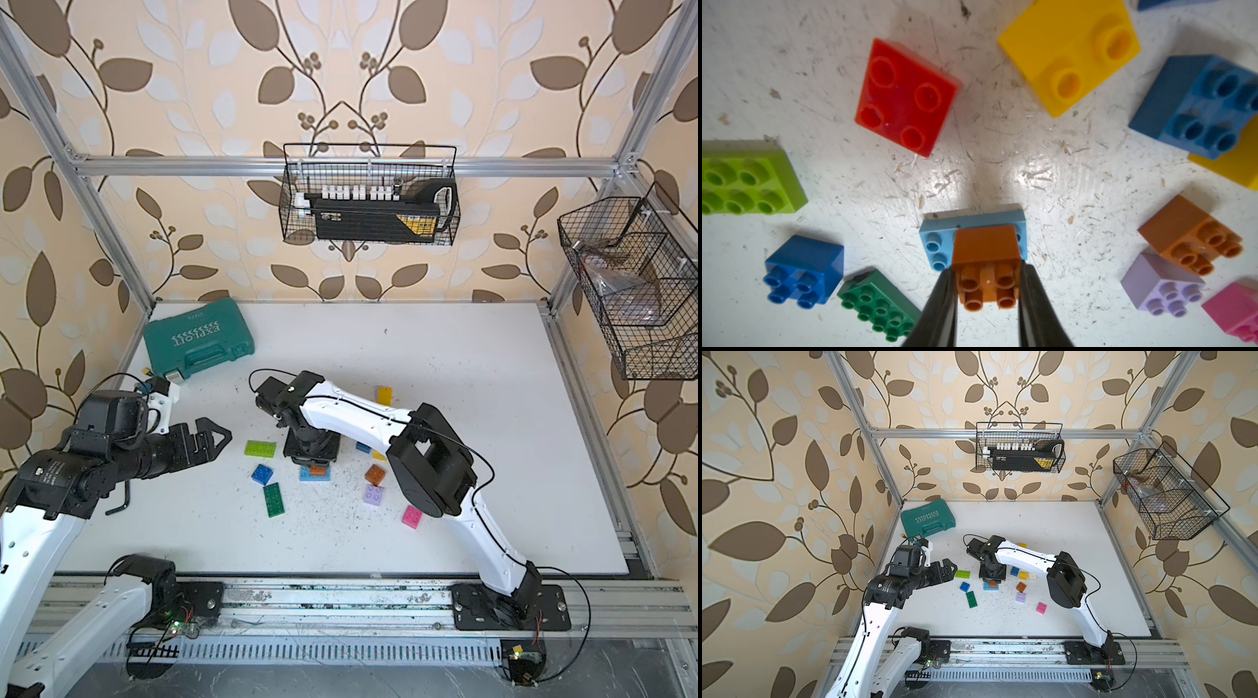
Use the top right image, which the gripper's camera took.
| depth at the white tabletop at pixel (1003, 168) | 11.2 cm |
| the white tabletop at pixel (1003, 168)–the light-blue brick at pixel (935, 240) distance | 5.5 cm |
| the brown square brick at pixel (984, 244) camera depth | 9.4 cm |
| depth reading for the light-blue brick at pixel (935, 240) | 11.2 cm |
| the point at (1101, 223) z distance from camera | 13.0 cm |
| d(the point at (796, 133), the brown square brick at pixel (984, 244)) | 11.1 cm |
| deeper object, the point at (838, 196) vs the point at (981, 297) | the point at (838, 196) |
